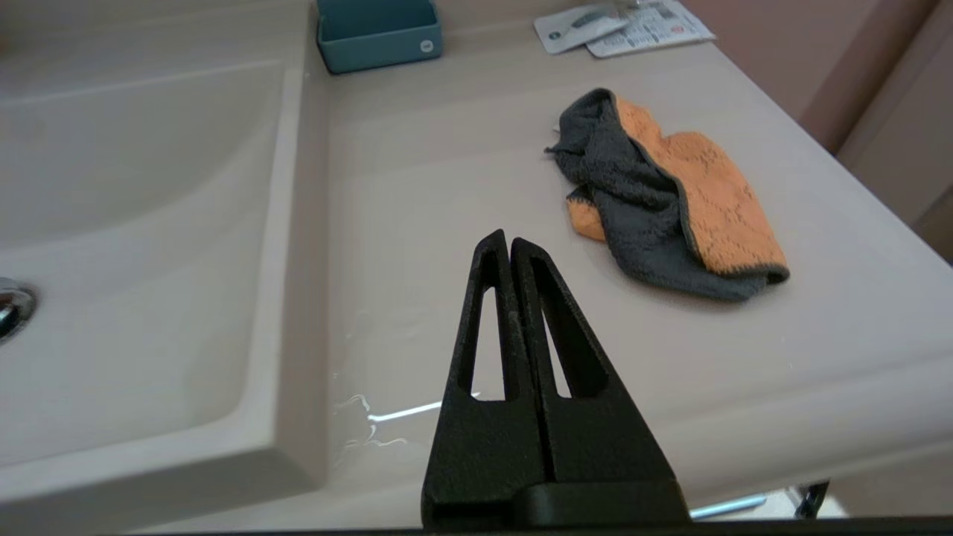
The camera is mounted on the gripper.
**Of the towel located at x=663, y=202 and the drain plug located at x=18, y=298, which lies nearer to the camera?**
the towel

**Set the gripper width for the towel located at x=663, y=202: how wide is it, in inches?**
approx. 7.3 inches

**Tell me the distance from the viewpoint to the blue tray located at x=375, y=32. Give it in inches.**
approx. 19.2 inches

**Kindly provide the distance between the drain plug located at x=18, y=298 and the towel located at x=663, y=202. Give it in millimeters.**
approx. 521 millimeters

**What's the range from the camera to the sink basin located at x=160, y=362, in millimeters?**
approx. 337 millimeters

